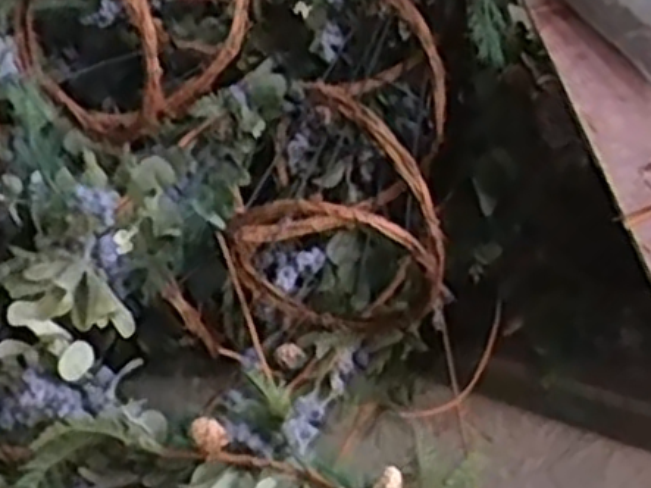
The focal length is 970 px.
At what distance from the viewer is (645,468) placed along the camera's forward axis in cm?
109.3

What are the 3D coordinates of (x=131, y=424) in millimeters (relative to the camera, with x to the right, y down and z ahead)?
(-170, 159, 889)

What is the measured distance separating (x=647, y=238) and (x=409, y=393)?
0.524 m

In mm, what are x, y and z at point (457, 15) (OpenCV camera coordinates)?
(145, -251, 1051)

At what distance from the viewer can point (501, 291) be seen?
3.406 ft

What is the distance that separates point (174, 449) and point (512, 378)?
46.8 centimetres

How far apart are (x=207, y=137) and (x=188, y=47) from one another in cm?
23.8

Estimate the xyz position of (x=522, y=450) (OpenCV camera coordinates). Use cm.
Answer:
(22.9, 24.1, 112.0)

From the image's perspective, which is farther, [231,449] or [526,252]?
[526,252]

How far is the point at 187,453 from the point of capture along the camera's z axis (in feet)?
2.799

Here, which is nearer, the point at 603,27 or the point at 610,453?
the point at 603,27

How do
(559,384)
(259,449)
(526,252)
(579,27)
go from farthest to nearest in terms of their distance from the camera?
(559,384)
(526,252)
(579,27)
(259,449)

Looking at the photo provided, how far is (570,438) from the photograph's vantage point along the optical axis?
1.131 m

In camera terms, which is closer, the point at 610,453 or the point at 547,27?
the point at 547,27

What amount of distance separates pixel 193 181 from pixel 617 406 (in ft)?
1.844

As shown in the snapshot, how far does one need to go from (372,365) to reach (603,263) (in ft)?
0.964

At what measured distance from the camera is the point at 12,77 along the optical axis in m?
1.202

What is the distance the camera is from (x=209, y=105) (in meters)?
1.078

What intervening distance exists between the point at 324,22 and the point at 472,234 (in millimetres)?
313

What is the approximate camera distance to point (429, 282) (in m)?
0.884

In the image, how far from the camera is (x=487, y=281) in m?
1.035

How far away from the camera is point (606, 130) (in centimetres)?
82.5

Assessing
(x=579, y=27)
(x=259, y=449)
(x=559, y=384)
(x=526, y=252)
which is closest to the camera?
(x=259, y=449)
